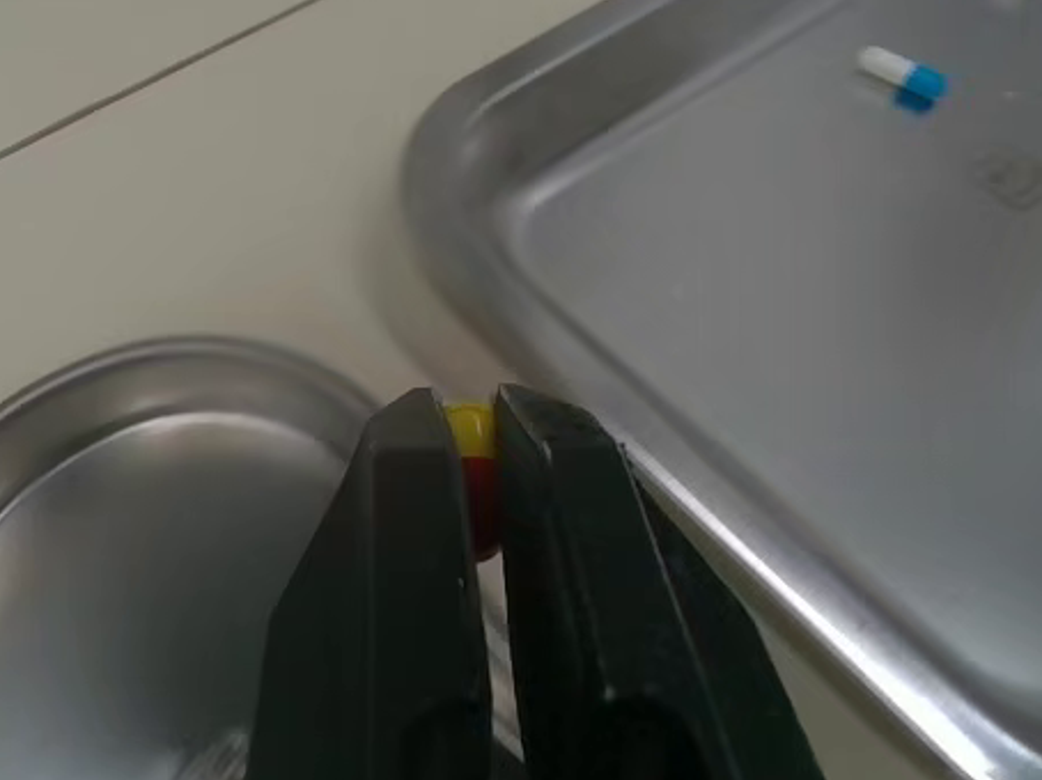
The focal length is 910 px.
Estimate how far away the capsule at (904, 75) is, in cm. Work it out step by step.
Physical size ≈ 2.6 cm
Edge pixels: (860, 58), (945, 92)
Size in pixels = √((945 − 860)² + (92 − 58)²) = 92 px
Depth = focal length × physical size ÷ size in pixels = 910 × 2.6 ÷ 92 = 25.7 cm
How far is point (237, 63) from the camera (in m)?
0.274
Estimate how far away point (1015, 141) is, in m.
0.255
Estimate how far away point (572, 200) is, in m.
0.238
